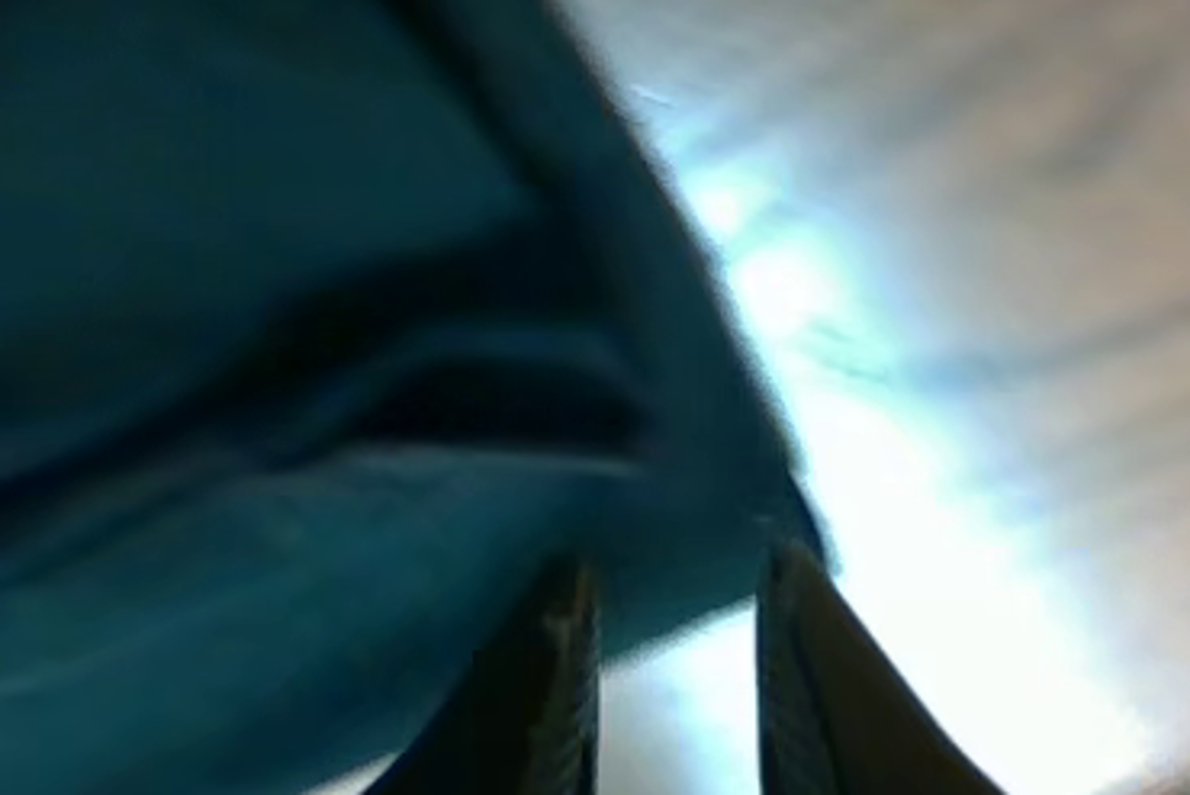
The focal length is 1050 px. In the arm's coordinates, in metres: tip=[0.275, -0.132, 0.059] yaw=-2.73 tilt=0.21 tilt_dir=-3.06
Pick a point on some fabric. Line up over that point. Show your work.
Fabric: pixel (188, 336)
Spot straight below the gripper: (579, 264)
Gap right in the picture ~ -0.056 m
Gap up in the picture ~ -0.005 m
Picture right, in the arm's axes = (cos(yaw), sin(yaw)) = (cos(-2.73), sin(-2.73)) = (-0.916, -0.400)
Picture up, in the arm's axes = (-sin(yaw), cos(yaw)) = (0.400, -0.916)
Move = gap right * picture right + gap up * picture up = -0.056 * (-0.916, -0.400) + (-0.005) * (0.400, -0.916) = (0.049, 0.027) m
Target = tip + move = (0.275, -0.132) + (0.049, 0.027) = (0.324, -0.105) m
Length of the move = sqrt(0.049**2 + 0.027**2) = 0.056 m
Lined up to begin with (within 0.02 m)? 0.056 >= 0.02, so no
